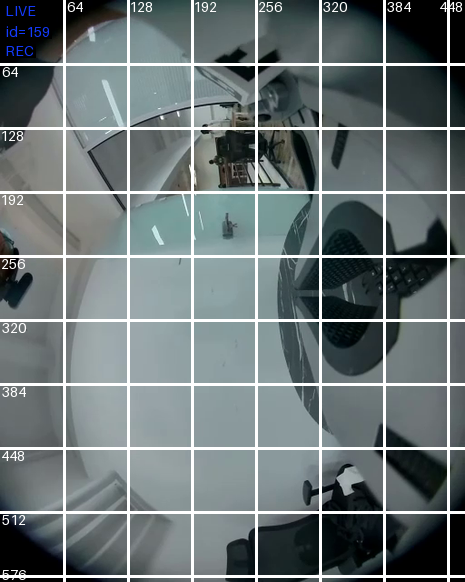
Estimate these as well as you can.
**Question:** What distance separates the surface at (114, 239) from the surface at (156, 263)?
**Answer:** roughly 750 mm

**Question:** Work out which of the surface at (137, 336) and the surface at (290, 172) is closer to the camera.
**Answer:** the surface at (137, 336)

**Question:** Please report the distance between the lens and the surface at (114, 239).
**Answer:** roughly 1195 mm

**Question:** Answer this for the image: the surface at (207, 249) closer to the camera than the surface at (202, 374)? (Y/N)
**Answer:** N

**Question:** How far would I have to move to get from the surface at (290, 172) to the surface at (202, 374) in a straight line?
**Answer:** roughly 2805 mm

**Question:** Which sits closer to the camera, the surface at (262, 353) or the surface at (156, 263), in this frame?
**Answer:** the surface at (262, 353)

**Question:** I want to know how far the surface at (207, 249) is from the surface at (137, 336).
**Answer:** roughly 845 mm

